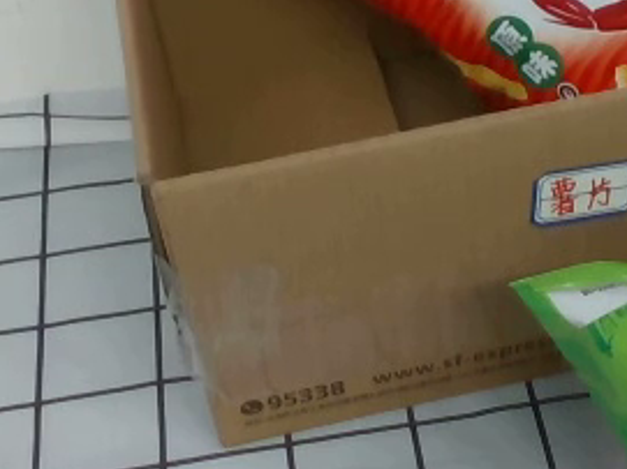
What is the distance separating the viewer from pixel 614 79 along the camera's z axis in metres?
0.543

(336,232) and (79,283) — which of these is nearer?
(336,232)

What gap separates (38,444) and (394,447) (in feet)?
0.459

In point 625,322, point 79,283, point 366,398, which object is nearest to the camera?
point 625,322

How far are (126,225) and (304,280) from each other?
0.183 meters

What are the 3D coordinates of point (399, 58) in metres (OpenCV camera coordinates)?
(0.041, -0.084, 0.664)

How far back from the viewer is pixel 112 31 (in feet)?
2.189

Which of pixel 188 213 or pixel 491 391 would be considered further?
pixel 491 391

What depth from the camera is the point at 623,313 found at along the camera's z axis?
0.432m

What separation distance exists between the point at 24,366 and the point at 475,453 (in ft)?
0.627

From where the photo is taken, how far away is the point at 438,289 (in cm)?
49.6

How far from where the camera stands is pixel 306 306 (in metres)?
0.488

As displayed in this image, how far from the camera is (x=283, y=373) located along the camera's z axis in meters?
0.517

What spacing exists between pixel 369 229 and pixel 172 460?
143mm

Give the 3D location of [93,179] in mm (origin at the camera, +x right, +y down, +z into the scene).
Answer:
(-103, -26, 663)

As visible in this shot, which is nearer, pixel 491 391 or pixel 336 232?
pixel 336 232

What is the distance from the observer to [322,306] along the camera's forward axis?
491 mm

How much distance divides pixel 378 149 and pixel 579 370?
0.322ft

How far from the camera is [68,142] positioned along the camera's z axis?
0.678 meters

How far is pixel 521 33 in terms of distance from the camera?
549 millimetres

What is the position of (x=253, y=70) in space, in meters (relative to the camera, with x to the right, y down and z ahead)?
(-0.029, -0.078, 0.665)

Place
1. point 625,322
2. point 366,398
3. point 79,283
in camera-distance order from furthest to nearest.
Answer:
point 79,283 → point 366,398 → point 625,322

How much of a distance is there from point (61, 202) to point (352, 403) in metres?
0.191
